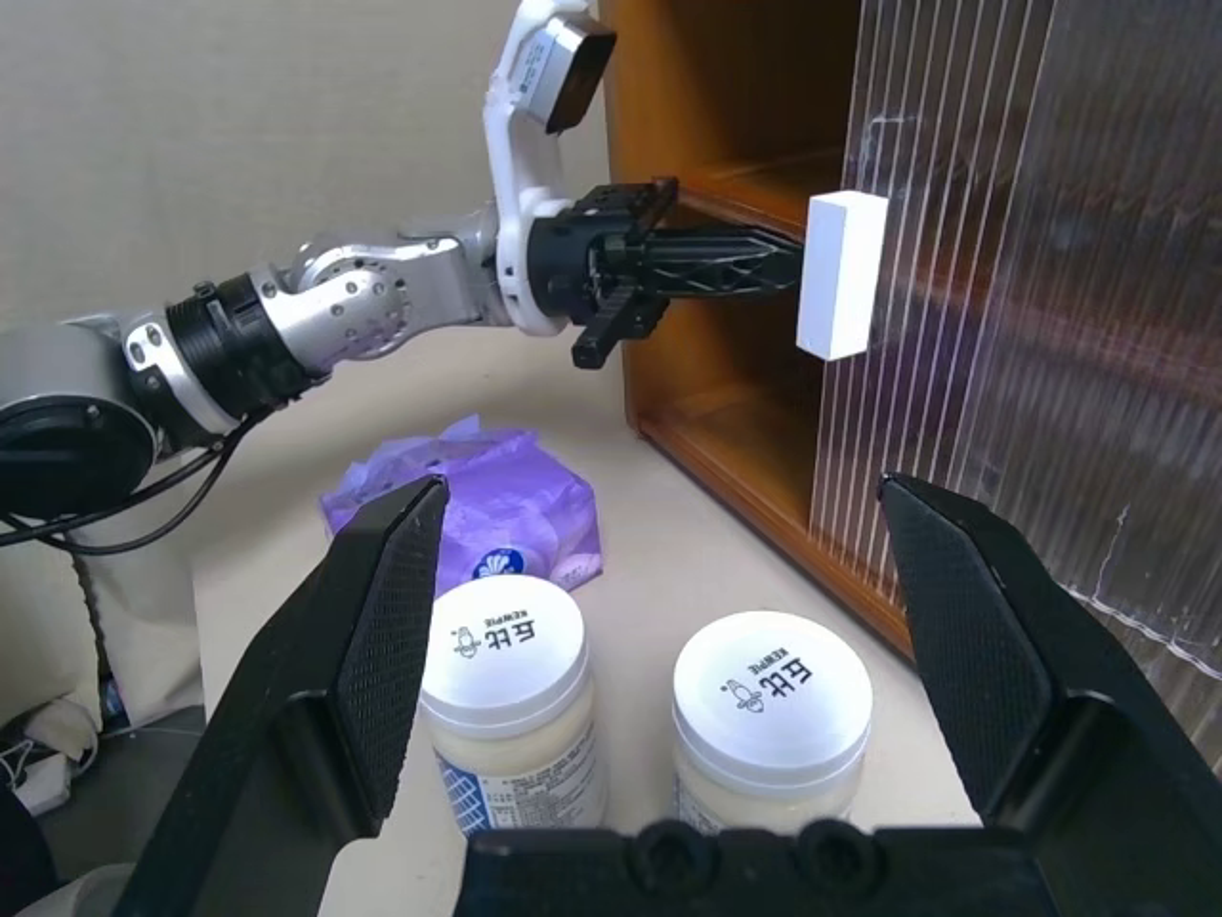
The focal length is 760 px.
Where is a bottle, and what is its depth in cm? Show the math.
Location: (774, 698)
Endpoints: (674, 722), (869, 722)
Size in the image = 869 - 674 = 195 px
True size ≈ 4.6 cm
Distance from the camera = focal length · true size / size in the image = 760 · 4.6 / 195 = 17.9 cm
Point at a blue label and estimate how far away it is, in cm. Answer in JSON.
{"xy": [468, 803], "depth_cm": 21.1}
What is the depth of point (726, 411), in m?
0.414
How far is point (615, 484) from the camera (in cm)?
39.9
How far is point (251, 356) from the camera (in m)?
0.307
